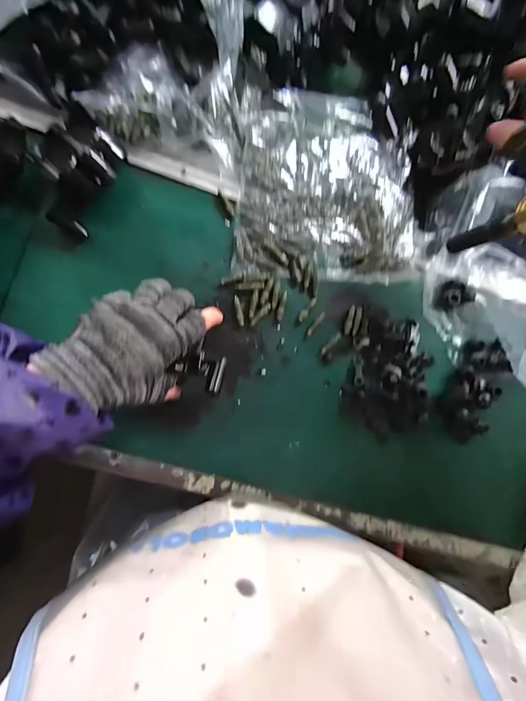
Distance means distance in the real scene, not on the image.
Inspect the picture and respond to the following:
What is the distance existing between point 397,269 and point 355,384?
13.3 cm

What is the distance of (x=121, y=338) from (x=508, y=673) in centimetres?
29.8

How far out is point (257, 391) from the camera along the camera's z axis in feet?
1.181

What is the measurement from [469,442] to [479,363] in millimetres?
85

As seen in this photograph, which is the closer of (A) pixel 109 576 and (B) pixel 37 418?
(B) pixel 37 418

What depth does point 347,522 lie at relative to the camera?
0.362 m

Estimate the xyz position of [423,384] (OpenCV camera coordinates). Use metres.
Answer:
(0.172, 0.036, 0.384)

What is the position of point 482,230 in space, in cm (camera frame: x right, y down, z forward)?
(12.9, -7.1, 21.2)

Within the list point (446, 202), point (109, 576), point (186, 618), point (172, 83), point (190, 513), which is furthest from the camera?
point (446, 202)

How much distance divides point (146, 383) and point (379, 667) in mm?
223

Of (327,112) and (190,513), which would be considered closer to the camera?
(190,513)

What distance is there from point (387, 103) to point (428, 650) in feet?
1.517

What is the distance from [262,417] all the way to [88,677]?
0.222 m

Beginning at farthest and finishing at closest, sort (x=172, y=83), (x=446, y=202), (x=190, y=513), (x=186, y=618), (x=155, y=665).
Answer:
(x=446, y=202) → (x=172, y=83) → (x=190, y=513) → (x=186, y=618) → (x=155, y=665)

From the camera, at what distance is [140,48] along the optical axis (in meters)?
0.331

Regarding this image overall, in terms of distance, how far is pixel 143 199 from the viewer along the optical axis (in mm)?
353

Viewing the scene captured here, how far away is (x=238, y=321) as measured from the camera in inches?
14.07

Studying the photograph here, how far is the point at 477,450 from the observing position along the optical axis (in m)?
0.385

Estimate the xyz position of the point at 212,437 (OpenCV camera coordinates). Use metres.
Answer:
(-0.049, 0.085, 0.349)

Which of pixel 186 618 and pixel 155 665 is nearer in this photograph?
pixel 155 665

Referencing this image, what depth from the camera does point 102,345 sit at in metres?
0.249

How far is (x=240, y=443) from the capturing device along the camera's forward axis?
353mm

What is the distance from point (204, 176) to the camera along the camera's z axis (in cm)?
36.2
